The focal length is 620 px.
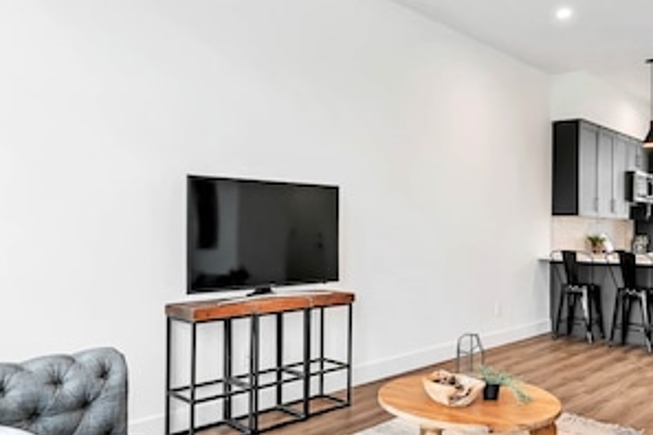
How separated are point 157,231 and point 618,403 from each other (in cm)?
344

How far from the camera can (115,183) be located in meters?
3.42

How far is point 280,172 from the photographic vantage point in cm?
429

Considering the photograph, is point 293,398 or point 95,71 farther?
point 293,398

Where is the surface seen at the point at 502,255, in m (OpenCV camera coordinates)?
(1.87, 0.41, 6.52)

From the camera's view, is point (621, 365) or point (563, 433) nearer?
point (563, 433)

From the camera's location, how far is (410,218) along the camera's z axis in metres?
5.33

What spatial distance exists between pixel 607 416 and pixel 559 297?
3326mm

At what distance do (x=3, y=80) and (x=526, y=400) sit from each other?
2959mm

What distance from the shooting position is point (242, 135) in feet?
13.3

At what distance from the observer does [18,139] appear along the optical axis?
307cm

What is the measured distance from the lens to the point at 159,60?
3.63m

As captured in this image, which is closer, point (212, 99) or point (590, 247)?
point (212, 99)

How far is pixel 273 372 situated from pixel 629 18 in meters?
4.46

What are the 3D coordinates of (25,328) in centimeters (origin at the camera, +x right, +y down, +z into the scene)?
(-150, 56, 308)

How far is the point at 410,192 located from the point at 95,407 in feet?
11.6

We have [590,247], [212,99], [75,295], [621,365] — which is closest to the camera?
[75,295]

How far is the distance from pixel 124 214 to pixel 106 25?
104cm

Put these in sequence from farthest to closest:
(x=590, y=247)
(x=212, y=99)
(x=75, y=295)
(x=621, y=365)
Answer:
(x=590, y=247) → (x=621, y=365) → (x=212, y=99) → (x=75, y=295)

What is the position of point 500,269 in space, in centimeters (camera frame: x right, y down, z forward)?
(184, 55, 649)

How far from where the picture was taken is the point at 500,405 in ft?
9.48

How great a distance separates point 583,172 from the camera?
7.22m

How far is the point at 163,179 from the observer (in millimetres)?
3639
